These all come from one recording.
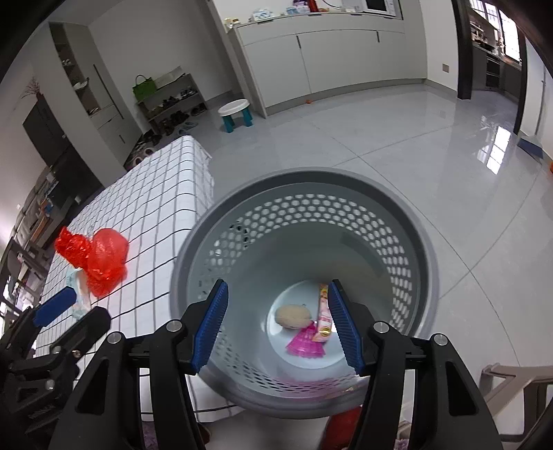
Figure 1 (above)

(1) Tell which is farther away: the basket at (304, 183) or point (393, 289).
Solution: The basket at (304, 183).
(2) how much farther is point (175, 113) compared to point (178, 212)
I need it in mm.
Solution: 1967 mm.
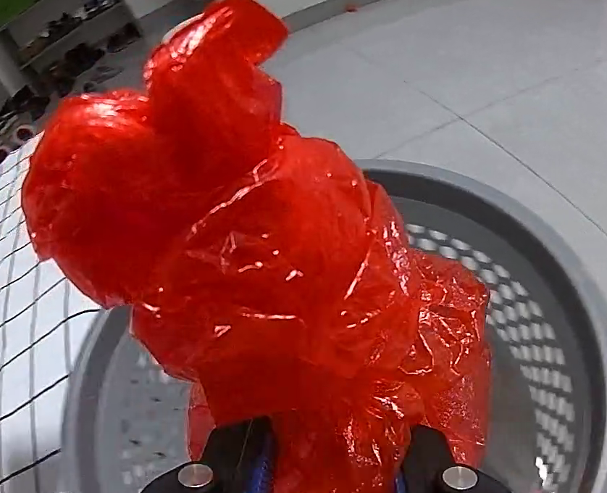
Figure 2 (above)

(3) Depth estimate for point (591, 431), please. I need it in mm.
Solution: 132 mm.
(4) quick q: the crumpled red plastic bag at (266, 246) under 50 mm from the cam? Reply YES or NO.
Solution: NO.
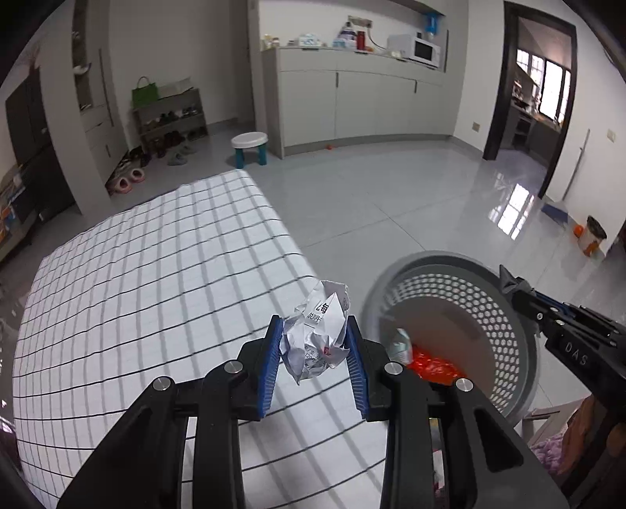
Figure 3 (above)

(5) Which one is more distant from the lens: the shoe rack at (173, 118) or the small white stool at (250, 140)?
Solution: The shoe rack.
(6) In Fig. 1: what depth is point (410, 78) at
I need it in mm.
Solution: 1498 mm.
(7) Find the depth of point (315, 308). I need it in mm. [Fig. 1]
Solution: 395 mm.
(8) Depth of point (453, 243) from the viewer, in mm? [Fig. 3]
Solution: 1014 mm.
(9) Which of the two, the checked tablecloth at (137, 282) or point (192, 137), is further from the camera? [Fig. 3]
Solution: Point (192, 137).
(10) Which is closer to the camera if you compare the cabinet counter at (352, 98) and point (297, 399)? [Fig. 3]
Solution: Point (297, 399).
